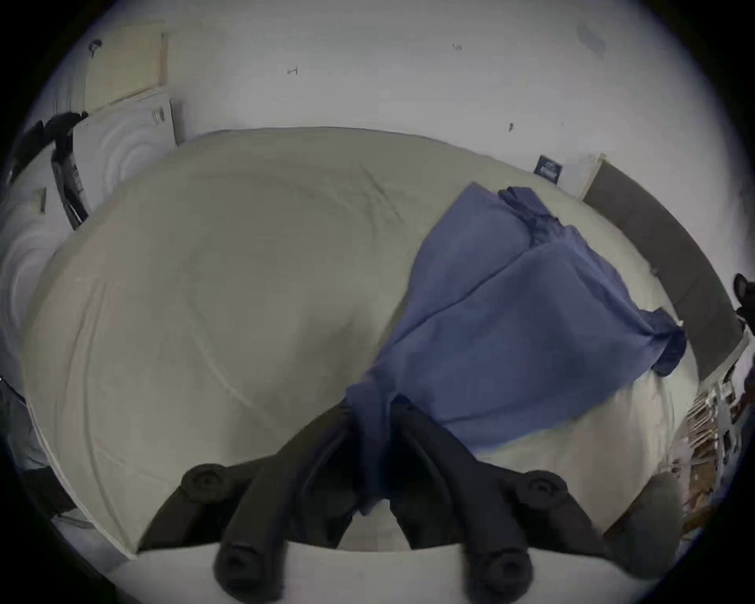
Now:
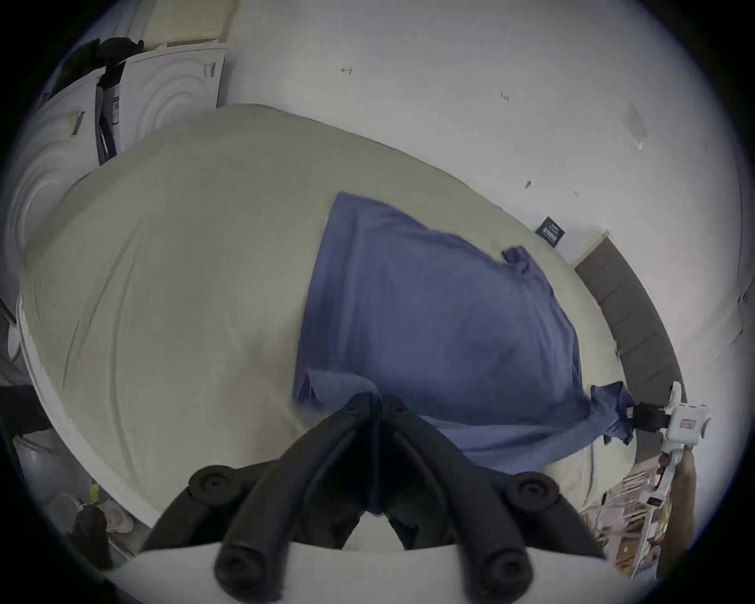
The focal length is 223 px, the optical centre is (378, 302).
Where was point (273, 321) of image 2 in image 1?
[251, 308]
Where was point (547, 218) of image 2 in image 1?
[541, 157]
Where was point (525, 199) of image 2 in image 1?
[512, 142]
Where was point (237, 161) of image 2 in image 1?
[200, 174]
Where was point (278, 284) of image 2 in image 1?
[255, 263]
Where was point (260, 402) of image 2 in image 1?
[248, 429]
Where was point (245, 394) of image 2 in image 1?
[225, 419]
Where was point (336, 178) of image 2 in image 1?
[308, 157]
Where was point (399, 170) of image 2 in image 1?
[375, 141]
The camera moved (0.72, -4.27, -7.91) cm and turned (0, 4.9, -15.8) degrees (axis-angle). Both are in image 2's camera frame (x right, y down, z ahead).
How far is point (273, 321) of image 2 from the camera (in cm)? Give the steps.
Match in image 1: (251, 308)
Lens distortion: too large to triangulate
Depth by eye ~ 22.0 cm
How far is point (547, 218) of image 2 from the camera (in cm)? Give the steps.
Match in image 1: (541, 157)
Lens distortion: too large to triangulate
Depth by eye ~ 93.8 cm
